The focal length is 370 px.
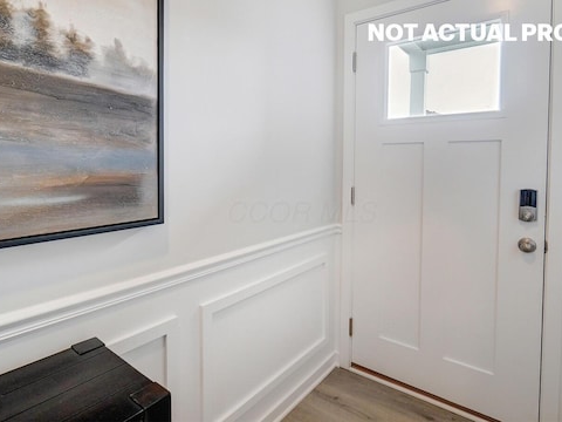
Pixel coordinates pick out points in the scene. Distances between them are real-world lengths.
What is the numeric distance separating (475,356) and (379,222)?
0.82m

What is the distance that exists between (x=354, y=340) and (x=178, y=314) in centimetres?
126

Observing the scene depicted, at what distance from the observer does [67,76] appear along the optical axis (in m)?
0.97

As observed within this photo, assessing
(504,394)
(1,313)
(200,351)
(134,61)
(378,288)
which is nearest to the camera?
(1,313)

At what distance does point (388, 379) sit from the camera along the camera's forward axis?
81.7 inches

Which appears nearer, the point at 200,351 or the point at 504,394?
the point at 200,351

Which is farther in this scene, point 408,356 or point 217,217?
point 408,356

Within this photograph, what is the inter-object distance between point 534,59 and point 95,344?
1939 mm

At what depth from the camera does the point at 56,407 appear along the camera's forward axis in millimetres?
779

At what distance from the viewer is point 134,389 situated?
0.84 meters

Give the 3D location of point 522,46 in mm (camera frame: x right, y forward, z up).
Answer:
(1051, 1547, 714)

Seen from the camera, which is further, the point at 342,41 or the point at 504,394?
the point at 342,41

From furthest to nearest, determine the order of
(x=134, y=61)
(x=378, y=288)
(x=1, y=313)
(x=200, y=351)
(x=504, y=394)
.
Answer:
1. (x=378, y=288)
2. (x=504, y=394)
3. (x=200, y=351)
4. (x=134, y=61)
5. (x=1, y=313)

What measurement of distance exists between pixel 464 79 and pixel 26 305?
1882mm

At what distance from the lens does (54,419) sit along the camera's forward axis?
0.74m

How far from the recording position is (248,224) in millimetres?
1591

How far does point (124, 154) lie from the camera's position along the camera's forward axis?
1097mm

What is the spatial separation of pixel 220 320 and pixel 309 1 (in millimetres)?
1611

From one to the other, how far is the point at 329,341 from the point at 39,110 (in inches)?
72.8

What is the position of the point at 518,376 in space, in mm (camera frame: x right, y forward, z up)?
(1102, 1656, -769)

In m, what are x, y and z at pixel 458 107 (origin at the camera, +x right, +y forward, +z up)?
(0.85, 1.72, 0.50)

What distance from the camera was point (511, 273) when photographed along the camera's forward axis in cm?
164

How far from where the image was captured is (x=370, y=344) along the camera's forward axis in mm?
2137
